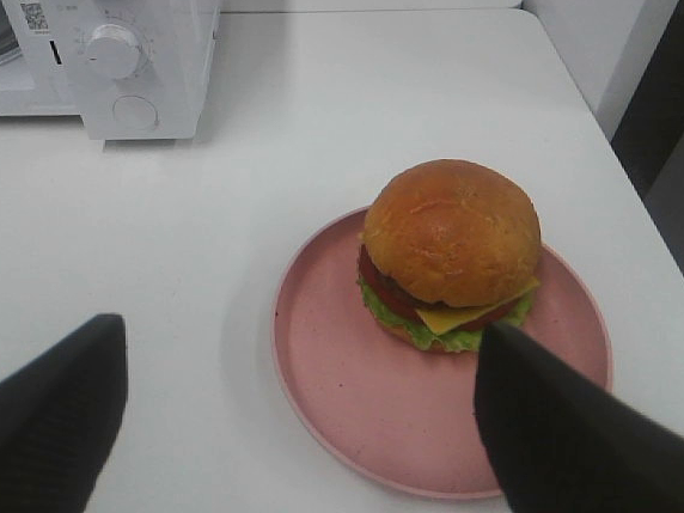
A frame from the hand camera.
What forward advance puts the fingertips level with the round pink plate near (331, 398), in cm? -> about 19.1 cm
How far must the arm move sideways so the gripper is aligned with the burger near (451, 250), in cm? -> right: 8.4 cm
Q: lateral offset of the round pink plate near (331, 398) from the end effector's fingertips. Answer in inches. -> right: 0.7 in
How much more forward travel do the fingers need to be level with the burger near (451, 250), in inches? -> about 7.9 in
